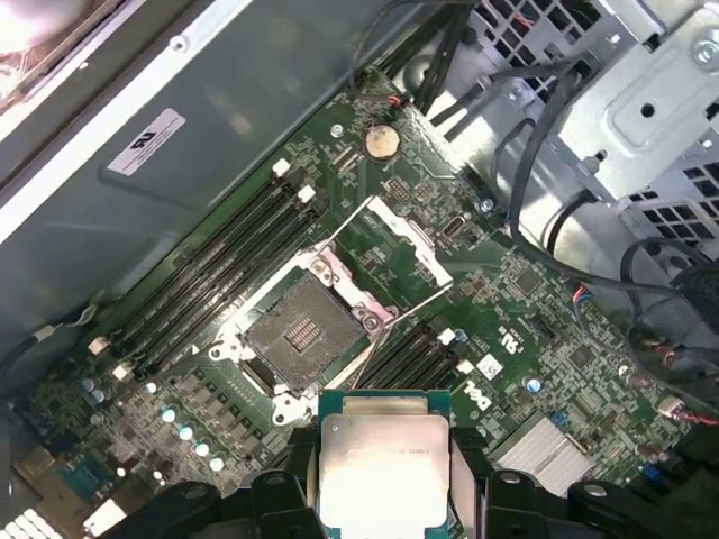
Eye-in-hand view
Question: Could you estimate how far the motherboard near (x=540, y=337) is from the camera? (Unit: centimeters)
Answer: 27.7

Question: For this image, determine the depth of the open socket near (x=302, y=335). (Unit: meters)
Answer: 0.270

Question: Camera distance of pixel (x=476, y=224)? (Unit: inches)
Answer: 10.7

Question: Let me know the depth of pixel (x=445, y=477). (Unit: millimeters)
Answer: 143

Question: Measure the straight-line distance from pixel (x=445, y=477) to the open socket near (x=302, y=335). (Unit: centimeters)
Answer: 14.5

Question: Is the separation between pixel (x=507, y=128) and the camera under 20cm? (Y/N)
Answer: N

